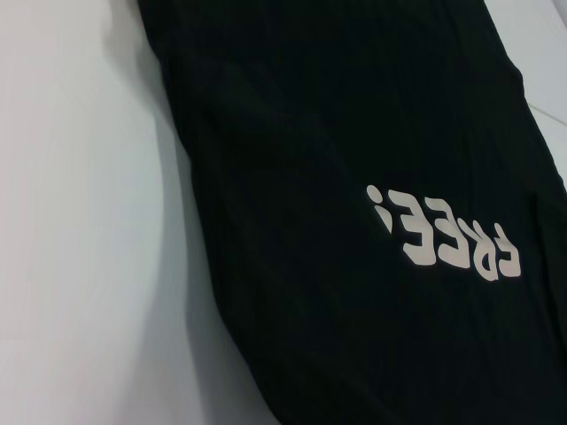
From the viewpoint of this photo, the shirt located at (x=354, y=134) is 35.9 cm away.
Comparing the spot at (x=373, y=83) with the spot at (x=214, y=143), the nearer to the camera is the spot at (x=214, y=143).
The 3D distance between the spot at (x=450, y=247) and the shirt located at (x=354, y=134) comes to 10.2 cm.
